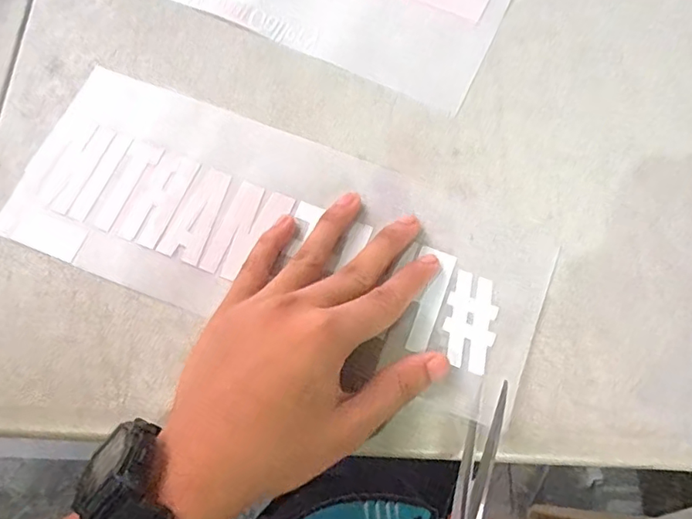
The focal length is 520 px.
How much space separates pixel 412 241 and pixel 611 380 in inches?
4.84

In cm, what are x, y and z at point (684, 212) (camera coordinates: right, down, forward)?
(19.2, -2.7, 30.6)

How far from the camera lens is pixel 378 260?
10.87 inches

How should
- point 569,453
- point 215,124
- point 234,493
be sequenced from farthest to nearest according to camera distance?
point 215,124 > point 569,453 > point 234,493

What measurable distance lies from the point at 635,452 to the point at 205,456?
206 millimetres

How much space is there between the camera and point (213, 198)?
0.306m

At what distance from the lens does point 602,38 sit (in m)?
0.346

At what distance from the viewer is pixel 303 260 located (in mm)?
275

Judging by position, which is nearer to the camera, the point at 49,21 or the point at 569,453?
the point at 569,453

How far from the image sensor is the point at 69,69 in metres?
0.336

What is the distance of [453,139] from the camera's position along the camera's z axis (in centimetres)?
32.1

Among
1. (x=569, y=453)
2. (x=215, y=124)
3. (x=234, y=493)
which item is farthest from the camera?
(x=215, y=124)

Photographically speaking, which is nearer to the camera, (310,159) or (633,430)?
(633,430)

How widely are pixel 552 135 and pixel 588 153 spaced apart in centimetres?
2.3

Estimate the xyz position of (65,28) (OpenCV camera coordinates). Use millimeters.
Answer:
(-189, -155, 346)

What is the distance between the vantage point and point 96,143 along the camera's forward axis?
316mm

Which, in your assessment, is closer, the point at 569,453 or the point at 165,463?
the point at 165,463

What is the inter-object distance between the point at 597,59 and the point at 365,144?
0.160 m

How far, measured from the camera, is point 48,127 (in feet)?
1.053

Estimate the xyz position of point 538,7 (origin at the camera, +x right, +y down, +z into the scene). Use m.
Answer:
(0.127, -0.167, 0.352)

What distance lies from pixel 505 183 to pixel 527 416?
0.131 metres

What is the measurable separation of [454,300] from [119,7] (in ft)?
0.962

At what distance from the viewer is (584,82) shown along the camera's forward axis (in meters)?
0.336
